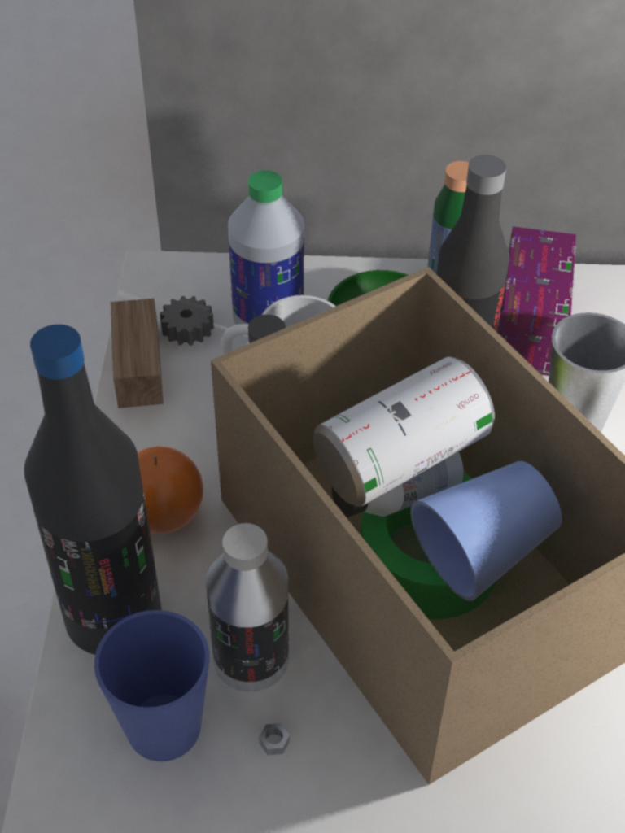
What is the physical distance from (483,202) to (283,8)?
0.455 meters

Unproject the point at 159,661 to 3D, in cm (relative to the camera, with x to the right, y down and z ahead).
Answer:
(-11.1, 17.7, 85.6)

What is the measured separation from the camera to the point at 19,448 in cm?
227.1

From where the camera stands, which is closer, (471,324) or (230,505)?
(471,324)

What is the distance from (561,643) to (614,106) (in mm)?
774

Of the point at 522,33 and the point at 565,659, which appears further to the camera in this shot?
the point at 522,33

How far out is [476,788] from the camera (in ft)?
2.759

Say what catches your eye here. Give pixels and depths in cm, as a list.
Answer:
- bottle [87, 498]: 76.7 cm

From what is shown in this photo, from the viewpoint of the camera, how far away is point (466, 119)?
137.6 centimetres

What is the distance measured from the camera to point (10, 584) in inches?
81.34

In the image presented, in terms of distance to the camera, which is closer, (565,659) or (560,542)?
(565,659)

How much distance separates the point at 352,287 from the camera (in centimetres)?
116.3

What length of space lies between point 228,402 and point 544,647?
0.949ft

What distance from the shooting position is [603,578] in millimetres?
763

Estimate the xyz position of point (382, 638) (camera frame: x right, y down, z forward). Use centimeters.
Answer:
(4.8, 15.0, 80.3)

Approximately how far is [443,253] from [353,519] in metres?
0.237

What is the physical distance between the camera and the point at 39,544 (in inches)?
83.58

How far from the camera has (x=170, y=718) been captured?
78.9 centimetres
